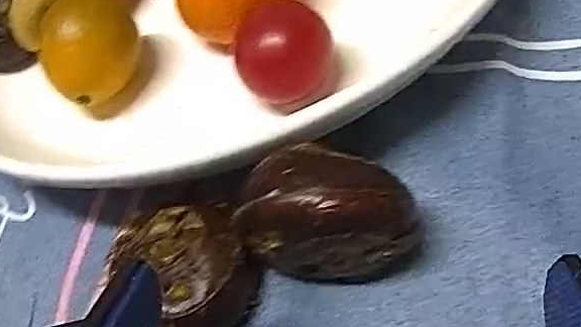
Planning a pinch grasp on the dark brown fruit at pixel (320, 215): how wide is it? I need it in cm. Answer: approx. 4.3 centimeters
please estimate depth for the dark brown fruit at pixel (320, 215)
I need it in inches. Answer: approx. 5.2 inches
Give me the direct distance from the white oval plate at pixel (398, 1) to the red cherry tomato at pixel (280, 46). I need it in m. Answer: approx. 0.060 meters
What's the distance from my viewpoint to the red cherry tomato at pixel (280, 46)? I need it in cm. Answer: approx. 17.5 centimeters
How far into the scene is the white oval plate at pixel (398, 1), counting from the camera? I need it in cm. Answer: approx. 21.9 centimeters
